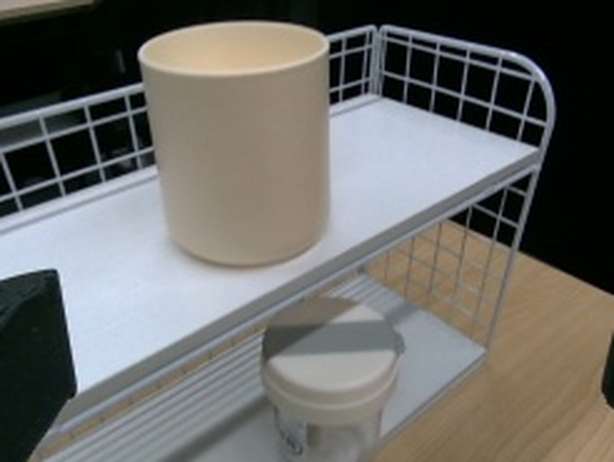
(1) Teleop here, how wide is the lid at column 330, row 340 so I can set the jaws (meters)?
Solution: 0.075
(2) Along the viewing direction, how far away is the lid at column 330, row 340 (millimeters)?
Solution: 318
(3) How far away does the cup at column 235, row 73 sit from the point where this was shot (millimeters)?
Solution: 199
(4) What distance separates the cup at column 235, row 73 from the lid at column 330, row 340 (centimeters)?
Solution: 16.5
